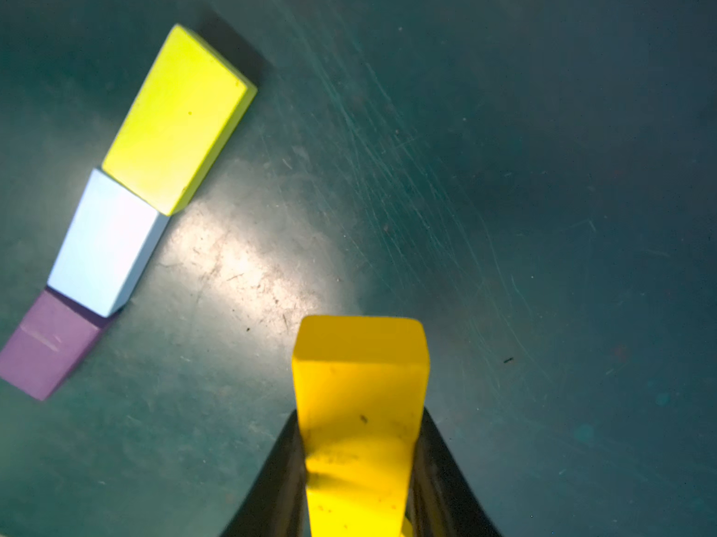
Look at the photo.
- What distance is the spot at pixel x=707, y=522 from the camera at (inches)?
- About 8.9 inches.
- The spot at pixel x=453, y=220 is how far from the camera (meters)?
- About 0.146 meters.
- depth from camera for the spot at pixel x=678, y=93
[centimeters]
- About 12.9 centimeters.
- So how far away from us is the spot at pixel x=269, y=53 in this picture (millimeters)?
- About 120 millimeters.
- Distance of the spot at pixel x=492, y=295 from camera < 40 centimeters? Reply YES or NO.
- YES.
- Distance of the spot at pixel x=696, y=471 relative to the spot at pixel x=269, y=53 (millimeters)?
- About 332 millimeters.
